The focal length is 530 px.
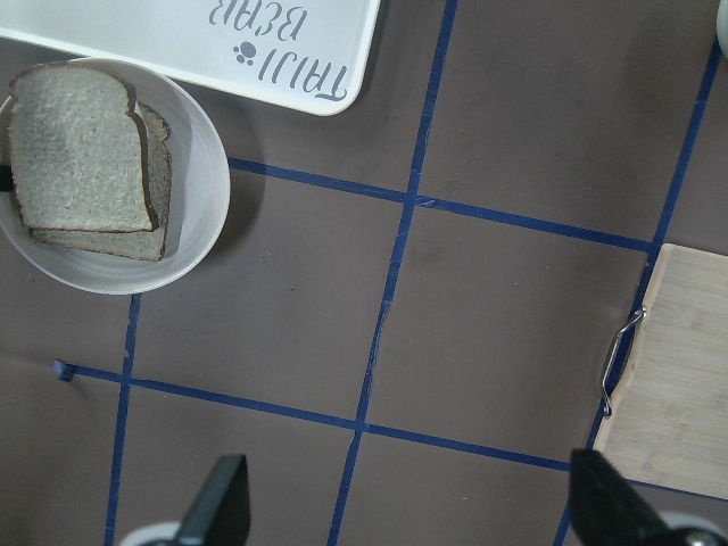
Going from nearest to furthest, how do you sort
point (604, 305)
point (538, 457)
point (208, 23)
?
point (208, 23), point (604, 305), point (538, 457)

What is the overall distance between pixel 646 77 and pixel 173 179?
0.43m

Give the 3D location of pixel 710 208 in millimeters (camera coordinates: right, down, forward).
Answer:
(317, -59, 486)

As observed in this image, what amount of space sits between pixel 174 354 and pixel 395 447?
0.24 meters

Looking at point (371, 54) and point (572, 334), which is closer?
point (371, 54)

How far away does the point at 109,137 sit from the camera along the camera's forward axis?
1.374 feet

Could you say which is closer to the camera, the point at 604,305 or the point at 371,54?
the point at 371,54

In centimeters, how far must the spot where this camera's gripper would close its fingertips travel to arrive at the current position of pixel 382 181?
36.2

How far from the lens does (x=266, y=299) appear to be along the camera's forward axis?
52.0cm

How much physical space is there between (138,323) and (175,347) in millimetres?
44

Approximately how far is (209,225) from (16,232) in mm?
165

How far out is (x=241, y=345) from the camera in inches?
20.88

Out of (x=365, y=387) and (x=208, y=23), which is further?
(x=365, y=387)

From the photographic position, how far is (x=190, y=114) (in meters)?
0.46

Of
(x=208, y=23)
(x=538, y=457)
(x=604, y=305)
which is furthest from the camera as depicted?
(x=538, y=457)

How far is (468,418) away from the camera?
53.8cm

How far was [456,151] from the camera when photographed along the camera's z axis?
48.4 cm

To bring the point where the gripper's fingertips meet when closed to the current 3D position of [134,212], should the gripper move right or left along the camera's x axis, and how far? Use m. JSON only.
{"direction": "left", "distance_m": 0.202}

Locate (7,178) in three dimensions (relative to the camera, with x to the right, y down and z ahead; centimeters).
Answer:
(-29.4, -7.8, 43.1)

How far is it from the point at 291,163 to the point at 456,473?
35.7 cm

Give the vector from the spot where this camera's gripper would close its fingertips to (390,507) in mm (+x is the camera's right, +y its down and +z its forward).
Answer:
(14, 192, 402)

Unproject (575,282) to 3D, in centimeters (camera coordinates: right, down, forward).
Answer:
(19.9, 0.9, 50.5)

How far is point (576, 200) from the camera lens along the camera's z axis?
0.49 m

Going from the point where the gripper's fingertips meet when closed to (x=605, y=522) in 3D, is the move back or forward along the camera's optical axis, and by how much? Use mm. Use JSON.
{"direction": "back", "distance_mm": 36}

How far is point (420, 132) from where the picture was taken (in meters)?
0.48

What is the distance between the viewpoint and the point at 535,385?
528 mm

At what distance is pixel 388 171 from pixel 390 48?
4.20 inches
